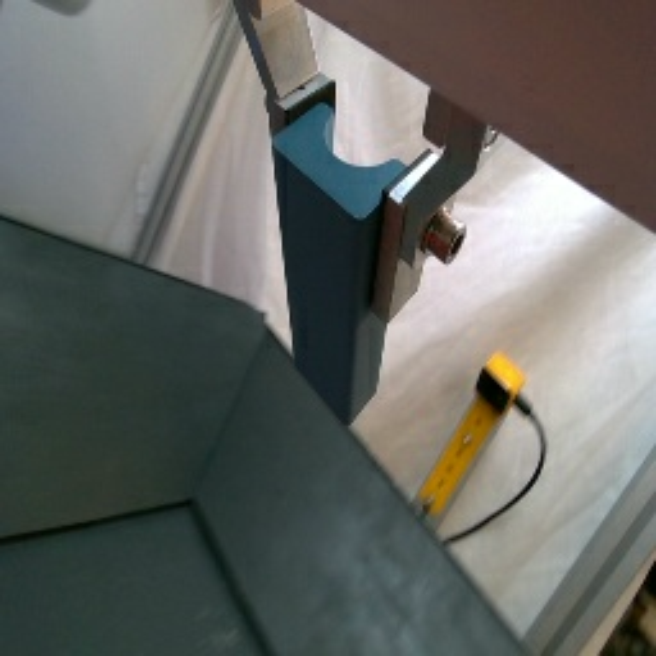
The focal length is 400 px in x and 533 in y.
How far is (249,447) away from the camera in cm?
53.1

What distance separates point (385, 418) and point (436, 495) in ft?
0.39

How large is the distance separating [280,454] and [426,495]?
20.0 cm

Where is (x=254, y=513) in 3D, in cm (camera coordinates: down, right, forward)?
(16.6, -7.9, 48.6)

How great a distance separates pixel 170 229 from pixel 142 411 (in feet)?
1.79

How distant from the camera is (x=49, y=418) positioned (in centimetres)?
37.0

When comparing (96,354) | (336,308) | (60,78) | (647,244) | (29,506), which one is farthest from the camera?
(60,78)

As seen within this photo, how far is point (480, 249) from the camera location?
1.895ft

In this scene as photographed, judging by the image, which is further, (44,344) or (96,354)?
(96,354)

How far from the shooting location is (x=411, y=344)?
60.5 cm

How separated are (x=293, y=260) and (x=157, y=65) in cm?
84.9

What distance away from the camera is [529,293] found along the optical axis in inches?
21.22

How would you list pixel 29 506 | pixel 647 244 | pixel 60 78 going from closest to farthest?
pixel 29 506, pixel 647 244, pixel 60 78

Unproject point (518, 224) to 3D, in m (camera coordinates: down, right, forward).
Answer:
(-0.112, 0.278, 0.559)

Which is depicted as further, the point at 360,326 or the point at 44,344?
the point at 44,344

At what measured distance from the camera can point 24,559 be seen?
340 millimetres

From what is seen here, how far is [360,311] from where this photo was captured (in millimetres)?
136

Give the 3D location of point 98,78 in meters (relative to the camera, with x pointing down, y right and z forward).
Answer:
(-0.363, -0.424, 0.759)

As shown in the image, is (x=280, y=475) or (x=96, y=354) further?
(x=280, y=475)

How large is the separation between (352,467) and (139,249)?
2.271 feet

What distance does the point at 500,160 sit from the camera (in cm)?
58.6

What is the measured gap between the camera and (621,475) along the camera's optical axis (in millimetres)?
462

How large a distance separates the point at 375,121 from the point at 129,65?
0.49m
